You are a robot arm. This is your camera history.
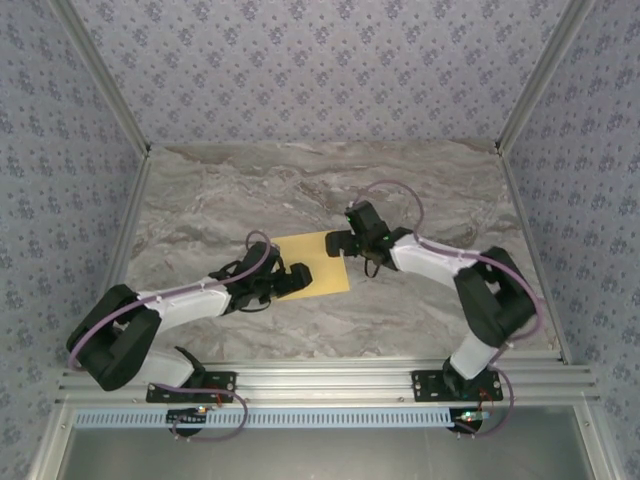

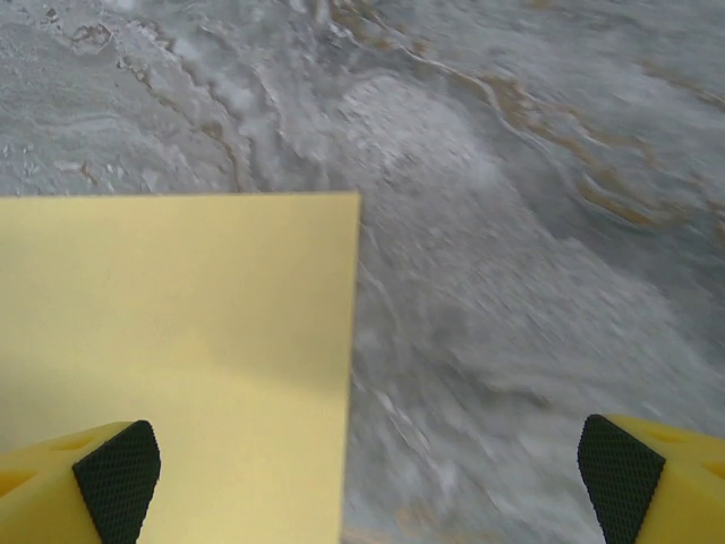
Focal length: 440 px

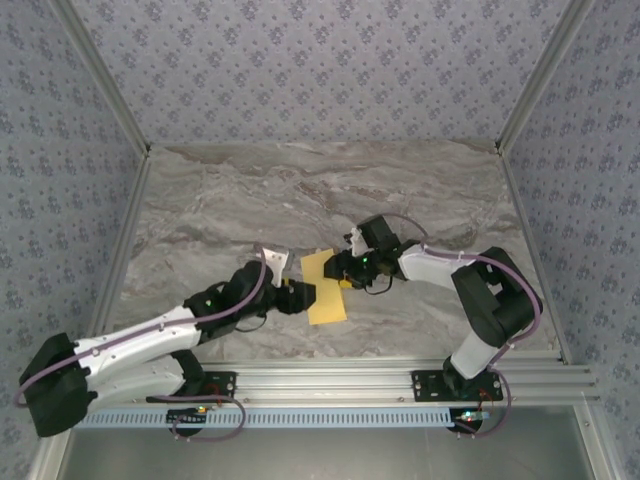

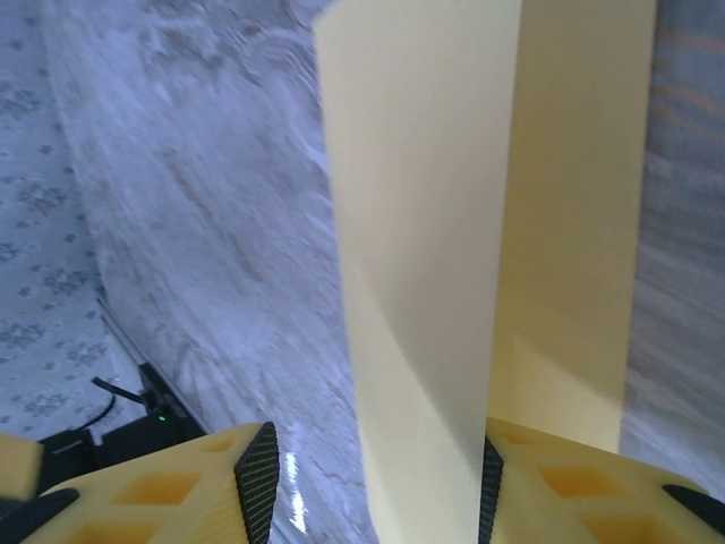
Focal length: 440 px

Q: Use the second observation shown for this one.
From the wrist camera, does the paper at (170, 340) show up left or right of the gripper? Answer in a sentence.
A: Relative to the gripper, the paper at (170, 340) is on the left.
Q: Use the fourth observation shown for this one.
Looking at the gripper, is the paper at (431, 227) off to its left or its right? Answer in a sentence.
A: The lateral correction needed for the paper at (431, 227) is to the right.
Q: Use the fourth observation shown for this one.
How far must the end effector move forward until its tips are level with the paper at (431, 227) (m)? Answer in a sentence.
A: Along the gripper's pointing direction, the paper at (431, 227) lies ahead of the fingertips by 0.052 m.
